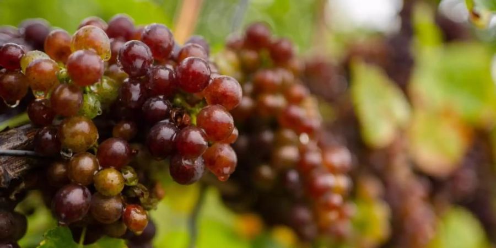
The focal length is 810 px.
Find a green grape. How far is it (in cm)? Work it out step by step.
Position in the image: (106, 90)
Endpoints: (103, 76), (109, 104)
Size in the image = √((109 - 103)² + (104 - 76)²) = 29 px
Actual size ≈ 1.1 cm
Distance from the camera = focal length × actual size / size in the image = 810 × 1.1 / 29 = 30.7 cm
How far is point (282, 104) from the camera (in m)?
0.41
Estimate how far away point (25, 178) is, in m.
0.30
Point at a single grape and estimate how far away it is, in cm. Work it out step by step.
Position in the image: (71, 203)
Endpoints: (57, 218), (86, 188)
Size in the image = √((86 - 57)² + (218 - 188)²) = 42 px
Actual size ≈ 1.5 cm
Distance from the camera = focal length × actual size / size in the image = 810 × 1.5 / 42 = 28.9 cm
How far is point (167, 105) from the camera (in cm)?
30.1
